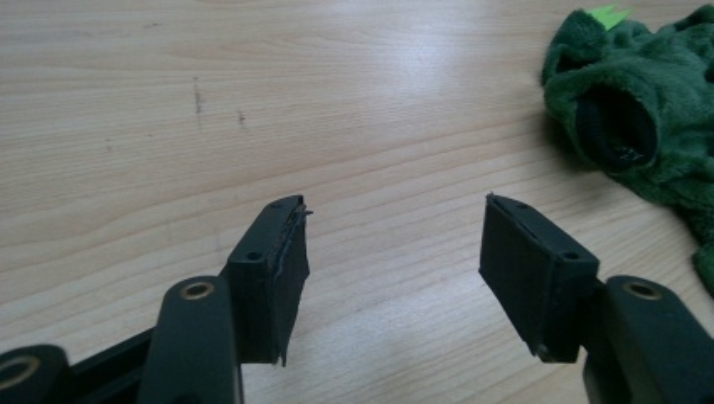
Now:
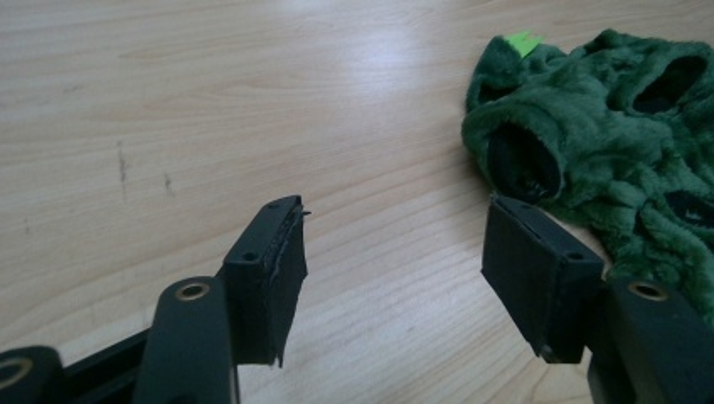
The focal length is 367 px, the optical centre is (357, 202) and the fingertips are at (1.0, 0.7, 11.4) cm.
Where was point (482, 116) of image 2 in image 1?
[570, 78]
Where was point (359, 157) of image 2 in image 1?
[431, 114]
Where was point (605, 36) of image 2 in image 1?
[702, 12]
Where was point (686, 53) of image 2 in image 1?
out of view
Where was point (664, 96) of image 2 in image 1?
out of view
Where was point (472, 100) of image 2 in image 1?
[549, 69]
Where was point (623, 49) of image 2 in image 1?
out of view
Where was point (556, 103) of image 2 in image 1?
[652, 71]
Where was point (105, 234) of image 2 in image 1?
[181, 160]
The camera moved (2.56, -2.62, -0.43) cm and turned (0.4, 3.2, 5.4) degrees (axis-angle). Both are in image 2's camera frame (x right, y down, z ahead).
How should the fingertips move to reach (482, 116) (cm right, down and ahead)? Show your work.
In image 1: (570, 78)
Lens distortion: small
Without the rotation = (570, 78) rotated by (-0.4, -3.2, -5.4) degrees = (531, 66)
Parallax in y = 66 - 116 = -50 px
Pixels from centre = 66 - 202 = -136 px
Depth = (focal length · move down - pixels from centre · move ahead) / parallax = (367 · (-2.62) - (-136) · (-0.43)) / (-50) = (-961.54 - 58.48) / (-50) = -1020.02 / (-50) = 20.4 cm
Right of the camera = (x - centre x) · depth / focal length = (482 - 357) · 20.4 / 367 = 6.9 cm
Down from the camera = (y - centre y) · depth / focal length = (116 - 202) · 20.4 / 367 = -4.8 cm
Offset = (right, down, depth) - fingertips = (6.9, -4.8, 20.4) - (1.0, 0.7, 11.4) = (5.9, -5.5, 9.0) cm
Would the fingertips close on that exact spot? no
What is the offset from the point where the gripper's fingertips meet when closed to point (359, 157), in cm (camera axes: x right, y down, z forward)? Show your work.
In image 1: (431, 114)
Lens distortion: small
Without the rotation = (431, 114) rotated by (-0.4, -3.2, -5.4) degrees = (401, 112)
Parallax in y = 112 - 157 = -45 px
Pixels from centre = 112 - 202 = -90 px
Depth = (focal length · move down - pixels from centre · move ahead) / parallax = (367 · (-2.62) - (-90) · (-0.43)) / (-45) = (-961.54 - 38.7) / (-45) = -1000.24 / (-45) = 22.2 cm
Right of the camera = (x - centre x) · depth / focal length = (359 - 357) · 22.2 / 367 = 0.1 cm
Down from the camera = (y - centre y) · depth / focal length = (157 - 202) · 22.2 / 367 = -2.7 cm
Offset = (right, down, depth) - fingertips = (0.1, -2.7, 22.2) - (1.0, 0.7, 11.4) = (-0.9, -3.4, 10.8) cm
Would the fingertips close on that exact spot? no
